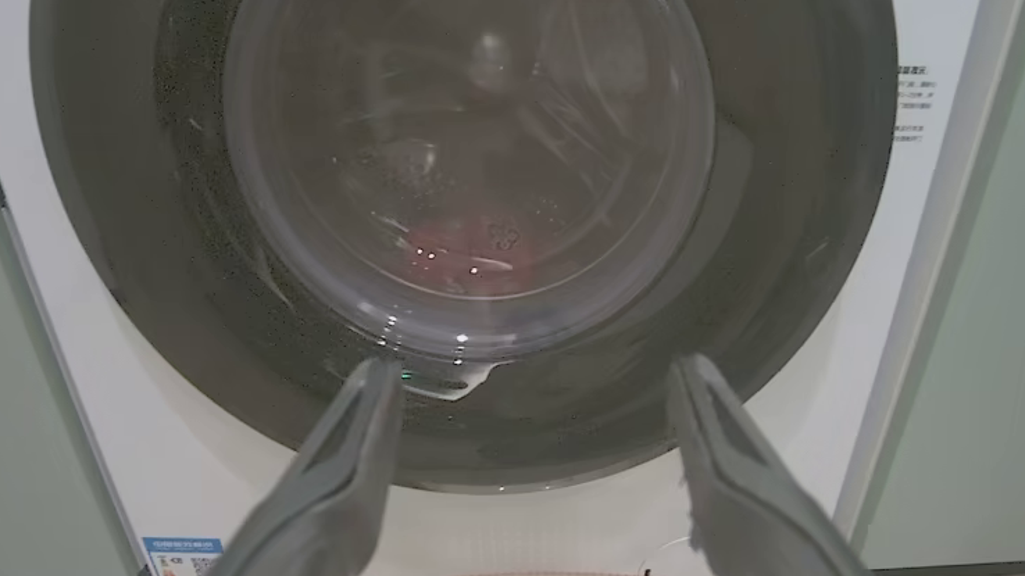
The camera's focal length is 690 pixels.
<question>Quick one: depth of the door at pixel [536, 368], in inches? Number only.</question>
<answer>19</answer>
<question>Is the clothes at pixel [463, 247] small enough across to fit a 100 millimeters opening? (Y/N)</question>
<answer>Y</answer>
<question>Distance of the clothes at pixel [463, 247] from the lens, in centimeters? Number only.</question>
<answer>48</answer>
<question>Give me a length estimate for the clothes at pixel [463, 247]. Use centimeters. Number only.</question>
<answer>9</answer>
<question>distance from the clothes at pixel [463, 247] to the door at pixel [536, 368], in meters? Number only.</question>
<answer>0.10</answer>
